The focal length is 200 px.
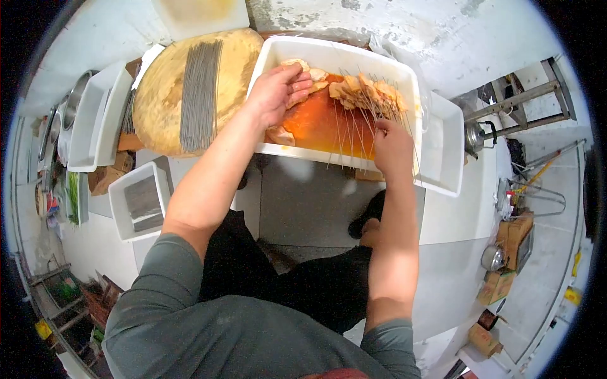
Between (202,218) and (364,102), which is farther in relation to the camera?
(364,102)

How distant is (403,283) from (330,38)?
0.69 metres

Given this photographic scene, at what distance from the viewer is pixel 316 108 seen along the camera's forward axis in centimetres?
50.3

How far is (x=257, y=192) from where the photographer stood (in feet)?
2.59

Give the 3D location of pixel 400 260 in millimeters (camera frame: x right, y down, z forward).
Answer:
(160, 111, 280)

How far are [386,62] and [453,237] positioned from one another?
35.21 inches

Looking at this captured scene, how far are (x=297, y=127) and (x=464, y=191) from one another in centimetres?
89.2

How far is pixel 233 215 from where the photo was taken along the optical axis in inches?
18.43

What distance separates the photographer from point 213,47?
0.41 metres

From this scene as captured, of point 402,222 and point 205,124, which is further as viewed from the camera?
point 205,124

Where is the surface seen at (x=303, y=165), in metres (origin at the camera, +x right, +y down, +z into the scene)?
(0.001, -0.118, 0.797)

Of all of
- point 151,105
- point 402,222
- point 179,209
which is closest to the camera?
point 179,209

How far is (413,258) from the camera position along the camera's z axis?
0.28 m

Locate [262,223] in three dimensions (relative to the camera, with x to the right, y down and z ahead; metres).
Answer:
(-0.173, 0.126, 0.799)

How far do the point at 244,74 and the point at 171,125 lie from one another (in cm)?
24.2

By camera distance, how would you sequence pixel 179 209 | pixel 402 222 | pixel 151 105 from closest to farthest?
pixel 179 209, pixel 402 222, pixel 151 105

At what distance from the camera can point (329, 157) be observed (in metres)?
0.38

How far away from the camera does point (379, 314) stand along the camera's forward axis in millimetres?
265

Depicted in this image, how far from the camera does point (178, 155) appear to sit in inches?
16.35

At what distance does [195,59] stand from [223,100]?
0.20 meters

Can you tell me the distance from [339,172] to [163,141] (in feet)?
2.19

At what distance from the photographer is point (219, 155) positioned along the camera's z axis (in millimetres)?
269

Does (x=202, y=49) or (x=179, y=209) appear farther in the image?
(x=202, y=49)
